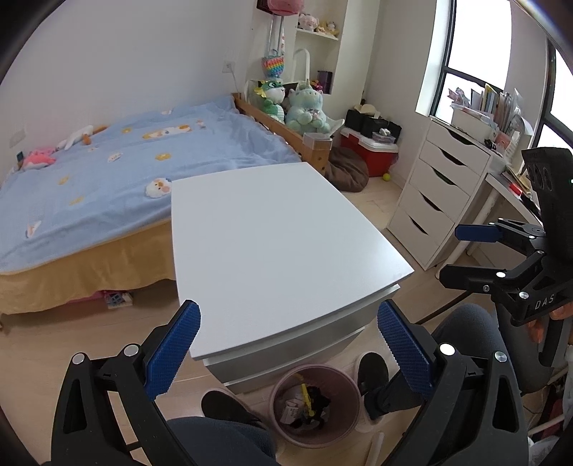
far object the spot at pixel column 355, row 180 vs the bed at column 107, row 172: the spot at pixel column 355, row 180
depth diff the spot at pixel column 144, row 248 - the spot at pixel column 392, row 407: 13.2 cm
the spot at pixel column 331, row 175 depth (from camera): 138.5 cm
